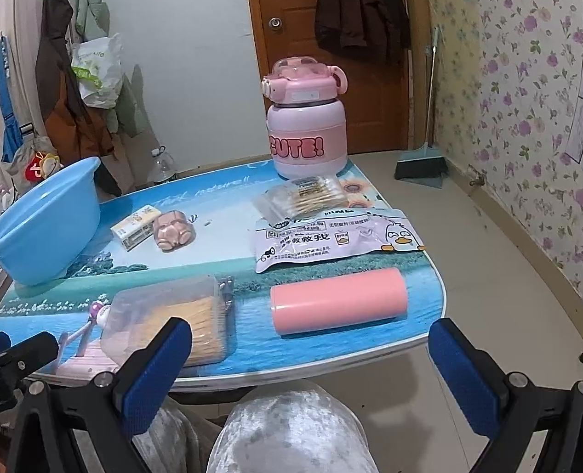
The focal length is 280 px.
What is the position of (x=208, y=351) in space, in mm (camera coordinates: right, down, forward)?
(-56, 75, 170)

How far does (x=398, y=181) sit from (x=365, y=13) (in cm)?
93.6

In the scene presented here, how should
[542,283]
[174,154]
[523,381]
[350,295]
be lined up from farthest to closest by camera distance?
1. [174,154]
2. [542,283]
3. [350,295]
4. [523,381]

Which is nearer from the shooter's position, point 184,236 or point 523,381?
point 523,381

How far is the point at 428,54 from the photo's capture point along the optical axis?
1.109 metres

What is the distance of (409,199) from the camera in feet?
4.175

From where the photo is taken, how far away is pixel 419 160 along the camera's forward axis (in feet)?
4.386

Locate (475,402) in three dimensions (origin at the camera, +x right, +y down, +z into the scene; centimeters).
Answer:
(5.4, 5.0, 6.0)

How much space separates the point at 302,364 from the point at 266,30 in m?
1.641

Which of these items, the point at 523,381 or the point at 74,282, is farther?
the point at 74,282

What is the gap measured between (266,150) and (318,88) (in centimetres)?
148.0

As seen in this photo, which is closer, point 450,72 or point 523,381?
point 523,381

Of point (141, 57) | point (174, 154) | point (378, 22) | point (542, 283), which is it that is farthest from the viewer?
point (174, 154)

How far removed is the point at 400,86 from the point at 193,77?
124.8cm

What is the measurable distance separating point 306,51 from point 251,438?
5.507 feet

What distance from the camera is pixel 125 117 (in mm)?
1238

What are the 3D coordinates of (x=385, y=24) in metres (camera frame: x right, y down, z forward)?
(0.469, -1.108, 1.097)

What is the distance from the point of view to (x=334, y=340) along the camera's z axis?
176mm

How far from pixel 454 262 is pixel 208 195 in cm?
90.4

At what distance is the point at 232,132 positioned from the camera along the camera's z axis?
5.347 feet

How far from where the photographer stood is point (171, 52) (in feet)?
4.164

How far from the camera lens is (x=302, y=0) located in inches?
45.15

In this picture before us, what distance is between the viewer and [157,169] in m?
1.612
